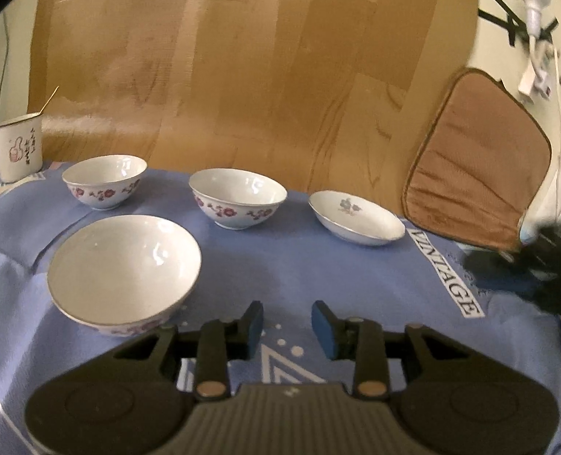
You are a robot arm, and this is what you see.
Prompt: Pixel column 273, row 55 and pixel column 454, row 296: which one is nearer to the camera?
Response: pixel column 454, row 296

Prompt: Is it pixel column 151, row 120 or pixel column 153, row 182 that's closer to the camera?
Response: pixel column 153, row 182

Prompt: From the camera's point of view, which is nearer: pixel column 163, row 73 or pixel column 473, row 322?
Response: pixel column 473, row 322

Prompt: What is the distance between the camera and pixel column 441, row 126? Use mm. Number only.
Response: 350

